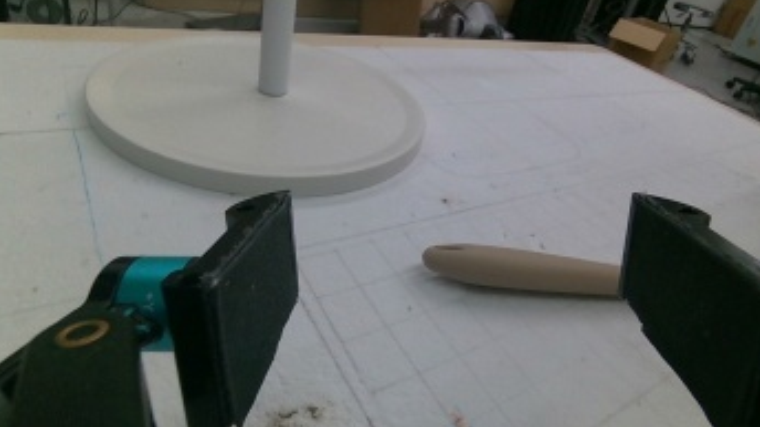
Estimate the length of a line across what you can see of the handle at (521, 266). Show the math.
True size ~ 1.7 cm
Endpoints: (519, 287), (523, 250)
Apparent size = sqrt((523 - 519)**2 + (287 - 250)**2) = 37 px
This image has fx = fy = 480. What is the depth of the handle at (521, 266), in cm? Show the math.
Distance from the camera = focal length * true size / apparent size = 480 * 1.7 / 37 = 22.1 cm
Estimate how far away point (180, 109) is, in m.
0.28
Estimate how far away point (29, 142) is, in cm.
24.0
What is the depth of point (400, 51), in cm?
49.0
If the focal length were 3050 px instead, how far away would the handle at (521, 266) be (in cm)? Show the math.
Distance from the camera = focal length * true size / apparent size = 3050 * 1.7 / 37 = 140.1 cm
